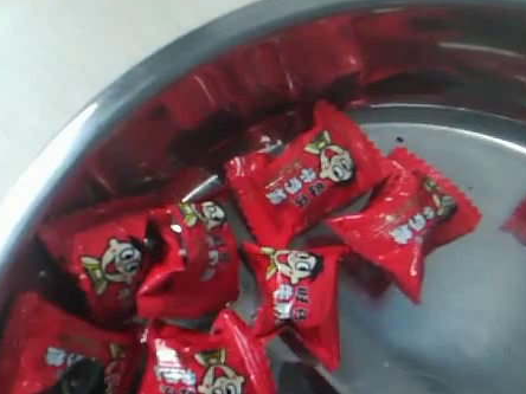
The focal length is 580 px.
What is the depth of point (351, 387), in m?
0.166
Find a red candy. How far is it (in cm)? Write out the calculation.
Location: (218, 367)
Endpoints: (147, 362), (268, 362)
Size in the image = 268 - 147 = 121 px
Actual size ≈ 3.1 cm
Depth = focal length * actual size / size in the image = 580 * 3.1 / 121 = 14.9 cm
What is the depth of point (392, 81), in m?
0.165
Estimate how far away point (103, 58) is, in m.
0.181
